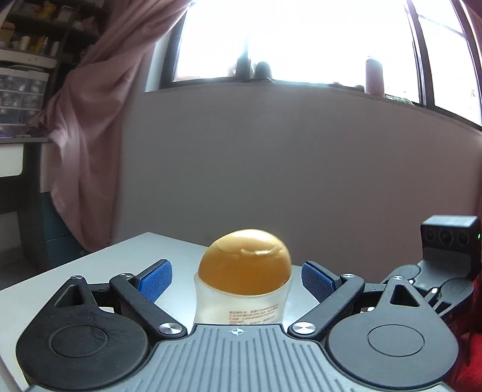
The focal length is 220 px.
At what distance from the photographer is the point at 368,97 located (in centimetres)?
63.8

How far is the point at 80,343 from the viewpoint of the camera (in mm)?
44

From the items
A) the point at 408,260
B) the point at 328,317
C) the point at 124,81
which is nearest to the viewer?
the point at 328,317

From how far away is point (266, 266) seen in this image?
117 millimetres

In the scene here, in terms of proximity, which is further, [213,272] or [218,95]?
[218,95]

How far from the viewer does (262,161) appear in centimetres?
80.4

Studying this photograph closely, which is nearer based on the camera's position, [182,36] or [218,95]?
[218,95]

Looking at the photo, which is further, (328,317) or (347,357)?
(328,317)

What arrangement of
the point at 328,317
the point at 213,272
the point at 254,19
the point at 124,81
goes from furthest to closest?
the point at 124,81, the point at 254,19, the point at 213,272, the point at 328,317

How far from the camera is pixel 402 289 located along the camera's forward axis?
0.240ft

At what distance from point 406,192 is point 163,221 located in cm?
99.7

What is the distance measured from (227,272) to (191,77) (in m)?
1.121

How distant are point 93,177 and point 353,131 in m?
1.125

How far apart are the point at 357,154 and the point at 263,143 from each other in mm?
341

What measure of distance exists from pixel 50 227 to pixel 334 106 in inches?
50.59

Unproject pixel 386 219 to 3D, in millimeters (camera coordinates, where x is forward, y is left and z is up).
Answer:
(682, -518, -37)

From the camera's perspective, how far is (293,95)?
0.730 metres

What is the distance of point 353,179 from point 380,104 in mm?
302

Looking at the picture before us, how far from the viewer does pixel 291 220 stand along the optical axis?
802mm

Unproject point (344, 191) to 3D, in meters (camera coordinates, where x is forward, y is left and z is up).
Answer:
(0.726, -0.360, 0.061)

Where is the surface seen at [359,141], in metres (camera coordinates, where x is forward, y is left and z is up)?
(0.680, -0.412, 0.234)

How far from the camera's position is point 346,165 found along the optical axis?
0.710 m

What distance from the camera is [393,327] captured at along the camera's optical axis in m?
0.052
